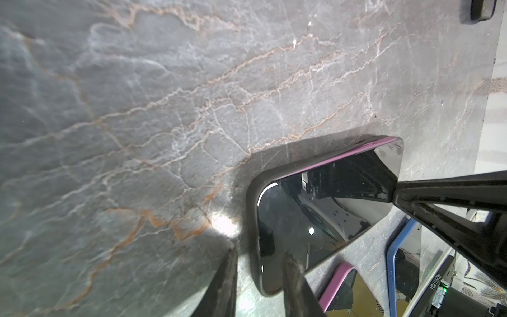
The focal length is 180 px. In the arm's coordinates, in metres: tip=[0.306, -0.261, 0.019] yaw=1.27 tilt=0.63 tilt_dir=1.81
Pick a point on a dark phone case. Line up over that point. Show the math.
Dark phone case: at (253, 219)
Spot straight below the gripper: (256, 257)
Offset right in the image ≈ -0.001 m
Offset up in the image ≈ 0.020 m
Image right, in the arm's axes = (cos(yaw), sin(yaw)) = (cos(1.27), sin(1.27)) = (0.296, 0.955)
Image up, in the arm's axes = (-sin(yaw), cos(yaw)) = (-0.955, 0.296)
Move = offset right × image right + offset up × image up = -0.001 × (0.296, 0.955) + 0.020 × (-0.955, 0.296) = (-0.019, 0.005) m
Target = tip + move = (0.306, -0.261) + (-0.019, 0.005) = (0.287, -0.256) m
Length of the move = √((-0.019)² + 0.005²) = 0.01965 m
Already lined up (within 0.02 m)? 0.01965 < 0.02, so yes
